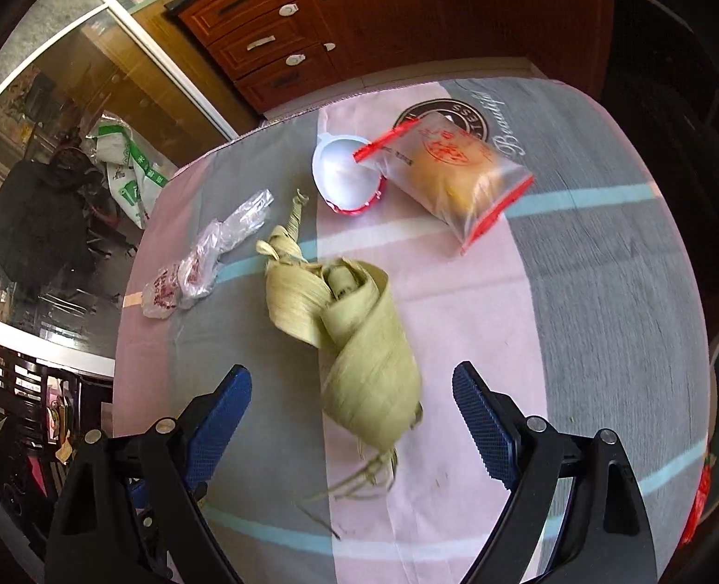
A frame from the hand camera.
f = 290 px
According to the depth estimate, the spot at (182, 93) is 26.1 inches from the camera.
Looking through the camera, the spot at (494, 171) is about 5.9 inches away.
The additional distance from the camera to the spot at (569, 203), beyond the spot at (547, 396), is 1.0 inches.
